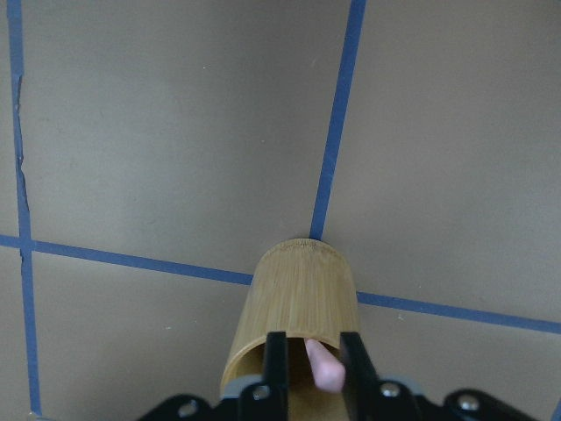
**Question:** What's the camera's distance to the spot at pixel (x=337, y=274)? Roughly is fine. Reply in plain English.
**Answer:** 0.28 m.

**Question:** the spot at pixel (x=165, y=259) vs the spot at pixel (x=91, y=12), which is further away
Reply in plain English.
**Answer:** the spot at pixel (x=165, y=259)

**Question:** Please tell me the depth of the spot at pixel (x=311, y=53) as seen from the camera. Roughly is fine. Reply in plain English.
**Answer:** I'd say 0.28 m.

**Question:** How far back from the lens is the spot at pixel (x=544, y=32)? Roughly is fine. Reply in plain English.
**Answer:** 0.27 m, roughly.

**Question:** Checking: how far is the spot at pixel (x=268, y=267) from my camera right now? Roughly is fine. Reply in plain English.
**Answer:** That's 0.29 m.

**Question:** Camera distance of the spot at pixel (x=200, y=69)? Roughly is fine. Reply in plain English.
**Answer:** Depth: 0.29 m.

